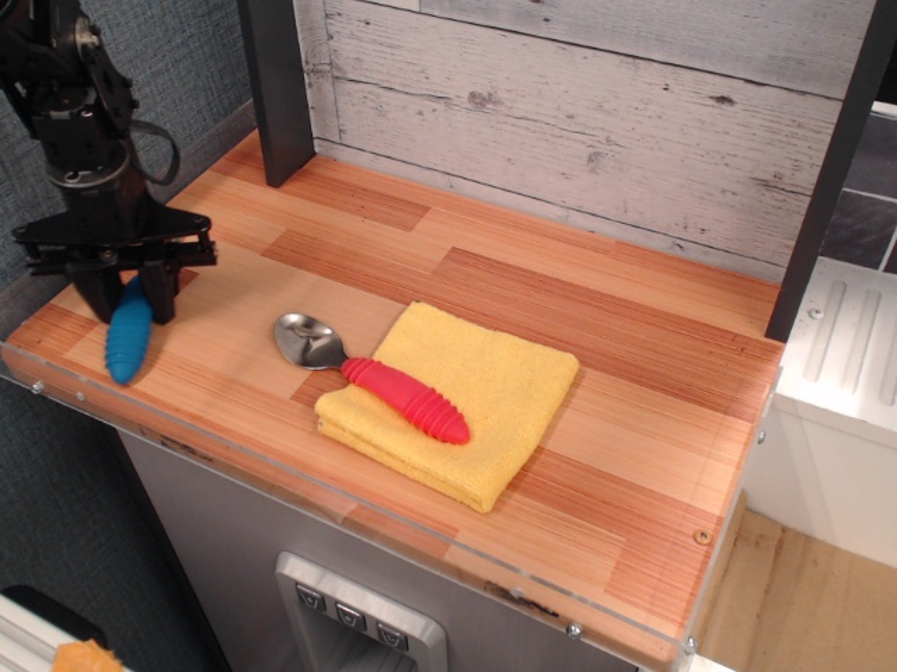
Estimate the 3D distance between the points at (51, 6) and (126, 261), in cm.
15.8
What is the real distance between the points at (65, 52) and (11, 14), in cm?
5.0
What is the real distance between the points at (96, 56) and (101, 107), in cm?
3.3
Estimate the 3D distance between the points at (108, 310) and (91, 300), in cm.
1.1
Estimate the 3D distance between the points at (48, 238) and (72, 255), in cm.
1.5
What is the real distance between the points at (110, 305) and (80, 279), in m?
0.027
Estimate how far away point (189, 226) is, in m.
0.458
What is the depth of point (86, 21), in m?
0.375
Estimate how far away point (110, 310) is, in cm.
48.3
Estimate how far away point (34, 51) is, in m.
0.337
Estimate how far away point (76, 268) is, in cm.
45.8
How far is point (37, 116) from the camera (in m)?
0.391
